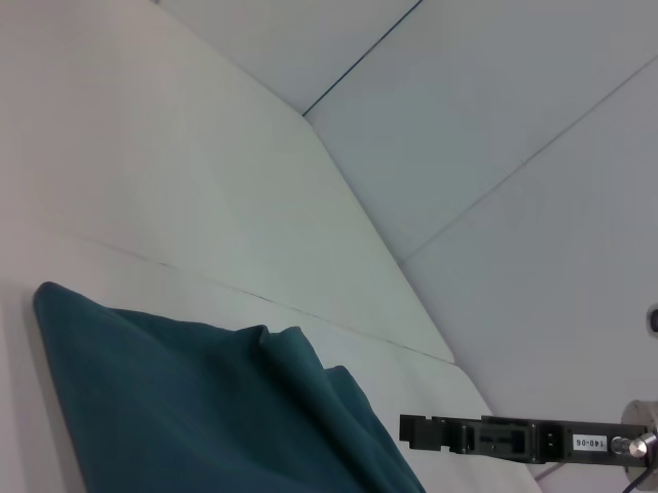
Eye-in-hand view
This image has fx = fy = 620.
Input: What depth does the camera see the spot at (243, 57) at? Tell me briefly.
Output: 104.5 centimeters or so.
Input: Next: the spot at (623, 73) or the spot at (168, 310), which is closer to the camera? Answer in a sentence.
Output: The spot at (168, 310) is closer to the camera.
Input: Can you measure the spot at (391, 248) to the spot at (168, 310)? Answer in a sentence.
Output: It comes to 65.6 centimeters.
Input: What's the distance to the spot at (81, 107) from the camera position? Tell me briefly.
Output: Around 53.2 centimeters.
